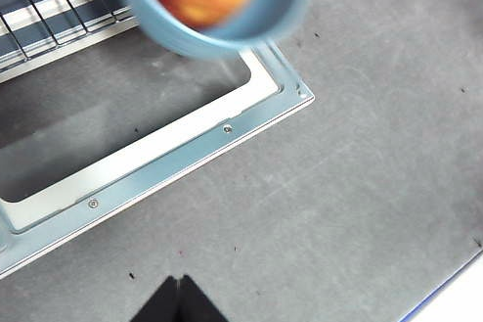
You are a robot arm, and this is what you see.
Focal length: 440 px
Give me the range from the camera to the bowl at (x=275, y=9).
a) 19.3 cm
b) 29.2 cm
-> b
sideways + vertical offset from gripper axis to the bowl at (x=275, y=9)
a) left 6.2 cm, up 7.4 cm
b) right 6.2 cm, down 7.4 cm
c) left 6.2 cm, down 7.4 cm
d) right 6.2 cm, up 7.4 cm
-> d
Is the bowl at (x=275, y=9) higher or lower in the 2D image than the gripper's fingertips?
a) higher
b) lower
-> a
